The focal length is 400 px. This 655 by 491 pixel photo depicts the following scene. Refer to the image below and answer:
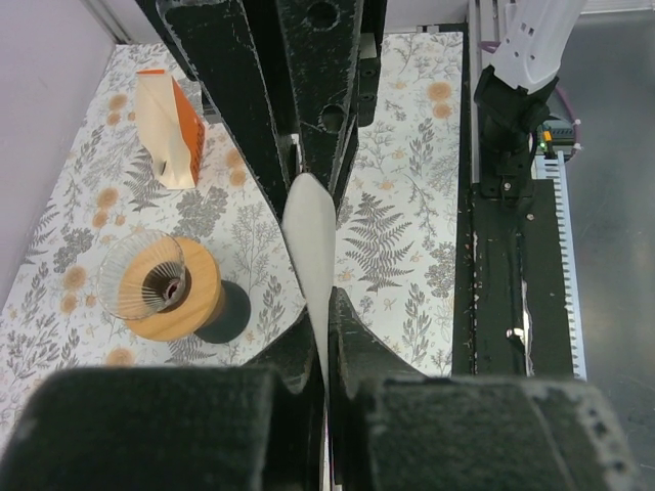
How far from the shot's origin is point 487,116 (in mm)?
546

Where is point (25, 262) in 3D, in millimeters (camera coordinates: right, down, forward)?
(-522, 27, 671)

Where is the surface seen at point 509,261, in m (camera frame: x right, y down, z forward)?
(0.236, 0.020, 0.538)

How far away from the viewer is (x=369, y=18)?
140mm

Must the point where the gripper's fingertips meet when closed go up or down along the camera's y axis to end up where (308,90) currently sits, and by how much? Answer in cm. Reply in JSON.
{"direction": "up", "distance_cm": 6.7}

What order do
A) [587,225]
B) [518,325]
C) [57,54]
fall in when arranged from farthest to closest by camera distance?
[57,54] → [587,225] → [518,325]

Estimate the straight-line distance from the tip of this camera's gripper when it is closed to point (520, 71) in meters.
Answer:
0.420

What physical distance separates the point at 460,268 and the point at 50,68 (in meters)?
0.790

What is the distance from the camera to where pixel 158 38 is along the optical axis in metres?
0.852

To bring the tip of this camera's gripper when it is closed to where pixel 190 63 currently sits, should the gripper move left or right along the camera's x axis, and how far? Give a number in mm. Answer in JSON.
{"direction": "left", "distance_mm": 38}

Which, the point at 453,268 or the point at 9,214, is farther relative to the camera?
the point at 9,214

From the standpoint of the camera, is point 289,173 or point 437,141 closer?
point 289,173

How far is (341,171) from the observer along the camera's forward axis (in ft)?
0.587

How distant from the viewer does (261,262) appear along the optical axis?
60.0 cm

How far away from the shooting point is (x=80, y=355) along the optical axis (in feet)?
1.946

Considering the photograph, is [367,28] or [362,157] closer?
[367,28]

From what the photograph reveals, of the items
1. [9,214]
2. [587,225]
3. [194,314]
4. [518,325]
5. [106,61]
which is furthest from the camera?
[106,61]

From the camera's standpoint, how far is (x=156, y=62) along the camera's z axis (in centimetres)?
80.3

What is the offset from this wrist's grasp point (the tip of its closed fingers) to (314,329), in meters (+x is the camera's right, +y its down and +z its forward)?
(-0.003, 0.001, -0.049)

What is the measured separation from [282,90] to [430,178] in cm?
50.9

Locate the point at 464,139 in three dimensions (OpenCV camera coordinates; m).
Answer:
(0.203, -0.166, 0.621)

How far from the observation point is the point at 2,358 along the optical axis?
613mm

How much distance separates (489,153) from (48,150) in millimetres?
760

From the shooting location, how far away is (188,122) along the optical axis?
0.638 m

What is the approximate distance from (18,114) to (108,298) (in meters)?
0.467

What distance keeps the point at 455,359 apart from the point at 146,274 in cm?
39.0

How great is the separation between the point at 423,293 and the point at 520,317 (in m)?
0.125
